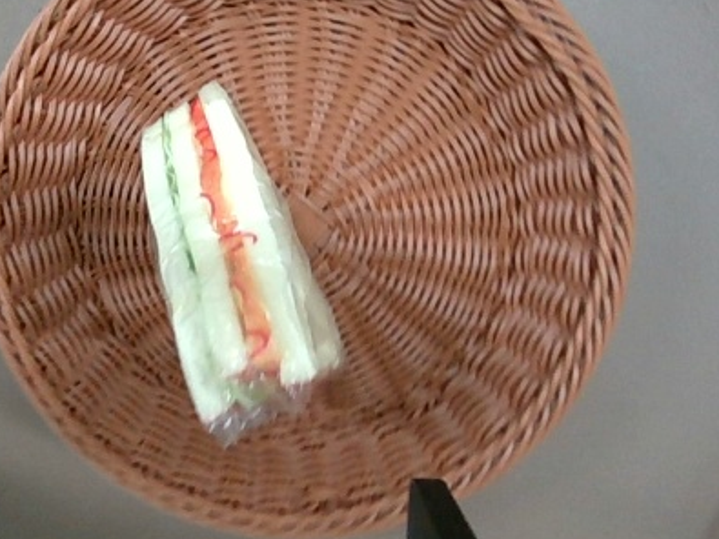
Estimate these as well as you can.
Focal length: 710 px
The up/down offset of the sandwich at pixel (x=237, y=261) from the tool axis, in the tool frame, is 3.4 cm up.
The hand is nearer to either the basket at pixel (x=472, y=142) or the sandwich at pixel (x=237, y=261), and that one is the sandwich.
